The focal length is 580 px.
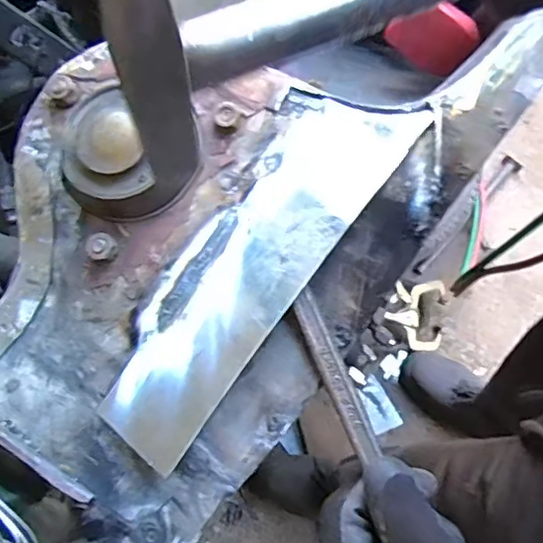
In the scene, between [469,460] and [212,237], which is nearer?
[212,237]

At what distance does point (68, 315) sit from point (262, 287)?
0.112 metres

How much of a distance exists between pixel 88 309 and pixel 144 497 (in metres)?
0.104

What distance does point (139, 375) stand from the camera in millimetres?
302

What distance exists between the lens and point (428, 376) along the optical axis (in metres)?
1.260

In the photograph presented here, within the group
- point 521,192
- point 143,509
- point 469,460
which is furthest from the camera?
point 521,192

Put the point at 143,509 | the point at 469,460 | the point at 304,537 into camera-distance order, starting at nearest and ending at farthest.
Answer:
the point at 143,509 → the point at 469,460 → the point at 304,537

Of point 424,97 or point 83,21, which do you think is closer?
point 424,97

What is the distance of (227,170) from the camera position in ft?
1.021

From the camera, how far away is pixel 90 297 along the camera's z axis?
31.4 centimetres

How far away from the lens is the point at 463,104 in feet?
1.028

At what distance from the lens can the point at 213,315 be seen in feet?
0.982

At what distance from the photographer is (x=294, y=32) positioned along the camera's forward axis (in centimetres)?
19.0

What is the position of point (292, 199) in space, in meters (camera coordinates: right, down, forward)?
(0.011, -0.038, 0.304)

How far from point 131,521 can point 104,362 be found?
84mm

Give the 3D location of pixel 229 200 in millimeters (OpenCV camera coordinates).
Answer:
(-23, -38, 310)

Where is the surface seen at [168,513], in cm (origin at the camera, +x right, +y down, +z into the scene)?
(-5.4, 12.5, 29.9)

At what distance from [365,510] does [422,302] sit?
108.7 centimetres

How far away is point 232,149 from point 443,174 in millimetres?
114

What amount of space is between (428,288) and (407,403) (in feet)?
0.857

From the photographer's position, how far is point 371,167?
1.016ft

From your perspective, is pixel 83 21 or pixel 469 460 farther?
pixel 469 460

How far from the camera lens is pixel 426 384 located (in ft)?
4.115
